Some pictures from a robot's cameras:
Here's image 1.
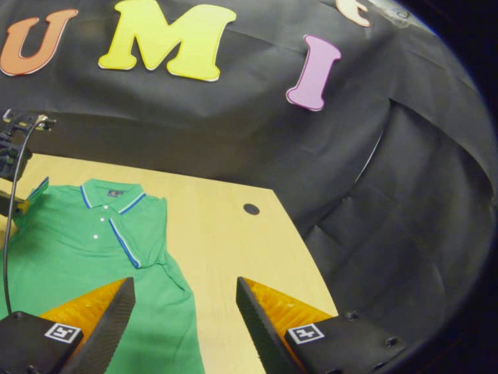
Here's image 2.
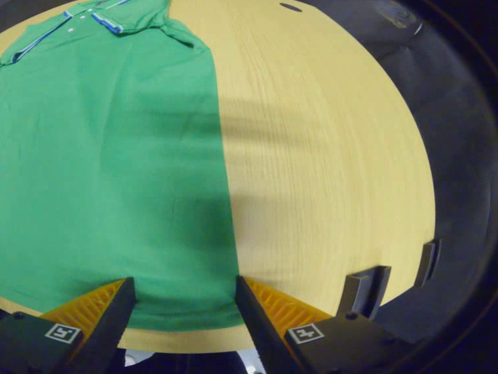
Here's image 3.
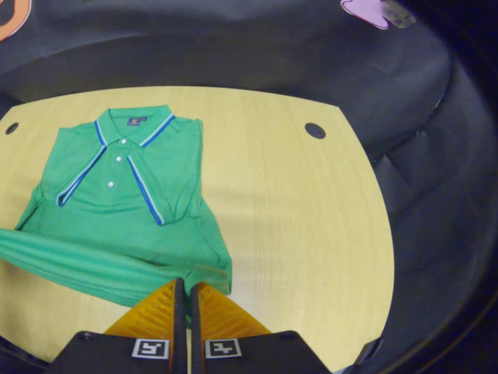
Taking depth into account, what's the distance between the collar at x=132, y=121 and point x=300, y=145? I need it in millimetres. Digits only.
363
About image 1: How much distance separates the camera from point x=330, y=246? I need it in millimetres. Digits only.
918
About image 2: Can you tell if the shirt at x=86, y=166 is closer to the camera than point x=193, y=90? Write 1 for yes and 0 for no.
1
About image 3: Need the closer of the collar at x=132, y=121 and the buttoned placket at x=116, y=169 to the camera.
buttoned placket
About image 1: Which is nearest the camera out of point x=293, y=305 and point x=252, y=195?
point x=293, y=305
